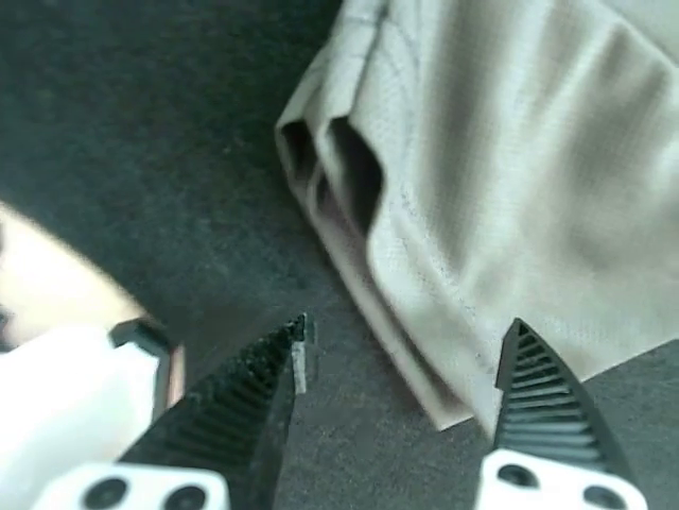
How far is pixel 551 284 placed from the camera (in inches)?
5.55

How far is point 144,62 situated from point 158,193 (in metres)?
0.032

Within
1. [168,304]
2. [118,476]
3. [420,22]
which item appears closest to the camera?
[118,476]

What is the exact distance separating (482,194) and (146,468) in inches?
3.80

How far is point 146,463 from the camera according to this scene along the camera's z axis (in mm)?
80

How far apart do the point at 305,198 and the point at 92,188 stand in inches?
2.13

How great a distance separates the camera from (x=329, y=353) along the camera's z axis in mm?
149

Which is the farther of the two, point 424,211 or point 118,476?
point 424,211

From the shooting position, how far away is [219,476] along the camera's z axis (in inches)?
2.95

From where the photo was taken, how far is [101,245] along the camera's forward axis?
0.132 m

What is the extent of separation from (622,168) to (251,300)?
105mm

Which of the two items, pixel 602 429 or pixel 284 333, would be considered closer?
pixel 602 429

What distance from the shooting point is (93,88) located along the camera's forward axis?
11.3 cm

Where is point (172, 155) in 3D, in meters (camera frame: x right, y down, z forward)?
(-0.041, -0.023, 0.121)

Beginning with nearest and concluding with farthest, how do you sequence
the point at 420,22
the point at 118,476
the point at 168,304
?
1. the point at 118,476
2. the point at 420,22
3. the point at 168,304

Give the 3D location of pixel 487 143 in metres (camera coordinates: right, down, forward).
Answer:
(0.038, -0.026, 0.120)

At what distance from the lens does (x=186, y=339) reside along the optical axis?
0.145 meters

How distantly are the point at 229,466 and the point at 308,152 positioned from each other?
75 millimetres

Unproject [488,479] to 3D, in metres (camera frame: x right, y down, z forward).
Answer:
(0.024, 0.036, 0.074)

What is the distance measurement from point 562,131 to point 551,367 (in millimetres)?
60

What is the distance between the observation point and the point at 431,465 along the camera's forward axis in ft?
0.571

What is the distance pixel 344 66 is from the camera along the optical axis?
11.0 centimetres
